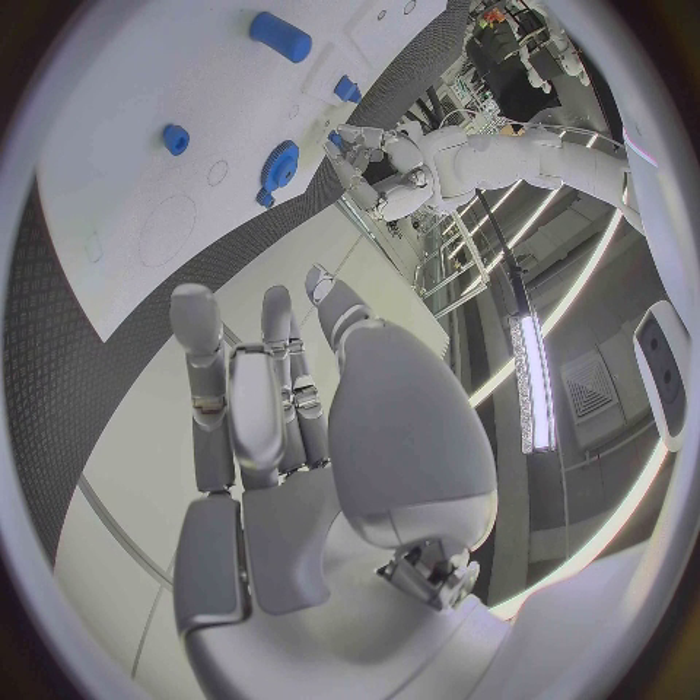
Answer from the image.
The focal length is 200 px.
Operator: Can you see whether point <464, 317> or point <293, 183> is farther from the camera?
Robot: point <464, 317>
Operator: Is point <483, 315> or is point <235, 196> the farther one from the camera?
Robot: point <483, 315>
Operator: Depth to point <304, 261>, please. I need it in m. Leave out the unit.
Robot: 0.99
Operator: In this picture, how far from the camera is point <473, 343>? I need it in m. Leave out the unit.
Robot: 2.30
